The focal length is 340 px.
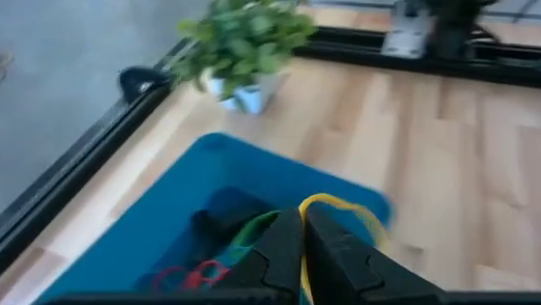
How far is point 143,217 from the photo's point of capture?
0.923 ft

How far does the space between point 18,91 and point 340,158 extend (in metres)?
2.53

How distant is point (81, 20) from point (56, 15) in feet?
1.08

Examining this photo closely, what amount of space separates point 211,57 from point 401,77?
0.27m

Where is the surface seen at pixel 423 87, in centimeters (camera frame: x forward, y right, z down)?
(45.1, 20.5, -8.7)

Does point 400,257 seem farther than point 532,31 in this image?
No

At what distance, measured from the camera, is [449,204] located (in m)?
0.32

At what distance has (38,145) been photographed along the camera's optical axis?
1.81 meters

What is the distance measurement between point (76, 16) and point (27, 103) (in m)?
1.25

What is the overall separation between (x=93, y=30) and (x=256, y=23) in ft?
9.51

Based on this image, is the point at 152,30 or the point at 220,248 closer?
the point at 220,248

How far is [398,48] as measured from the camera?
48.1cm

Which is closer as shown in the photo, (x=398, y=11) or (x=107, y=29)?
(x=398, y=11)

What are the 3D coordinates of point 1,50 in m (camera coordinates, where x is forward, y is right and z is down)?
(2.608, -2.082, -0.789)

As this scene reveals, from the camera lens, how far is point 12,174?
1.67 meters

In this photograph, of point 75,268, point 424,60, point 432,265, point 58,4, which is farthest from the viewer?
point 58,4

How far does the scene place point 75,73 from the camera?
2.30 metres

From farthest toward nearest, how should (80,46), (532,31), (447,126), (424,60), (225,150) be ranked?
(80,46), (532,31), (424,60), (447,126), (225,150)

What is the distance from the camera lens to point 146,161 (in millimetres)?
400

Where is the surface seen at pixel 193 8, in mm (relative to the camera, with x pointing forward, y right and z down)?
(2859, -650, -1207)

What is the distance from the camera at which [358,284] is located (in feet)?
0.19

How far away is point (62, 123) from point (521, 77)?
212.7 cm

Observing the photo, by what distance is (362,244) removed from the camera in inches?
3.02
